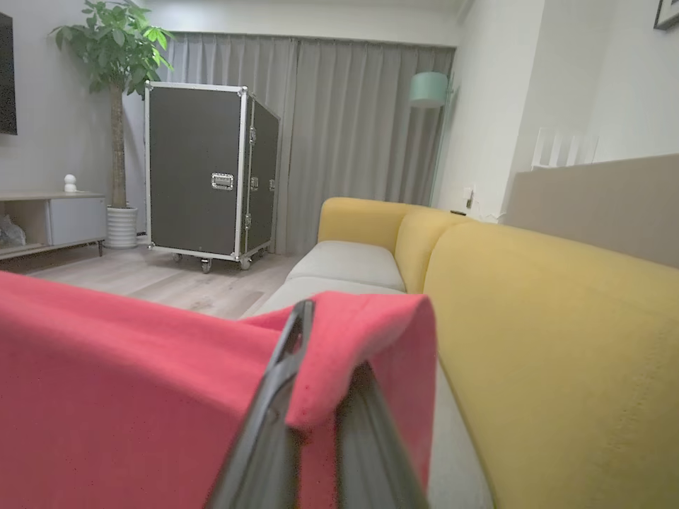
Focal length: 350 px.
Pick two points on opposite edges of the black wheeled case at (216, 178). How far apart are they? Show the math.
True span ≈ 103.6 cm
Opposite edges: (146, 175), (275, 181)
Span in pixels = √((275 - 146)² + (181 - 175)²) = 129 px
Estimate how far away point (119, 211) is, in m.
2.951
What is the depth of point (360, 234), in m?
2.619
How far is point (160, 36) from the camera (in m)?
2.764
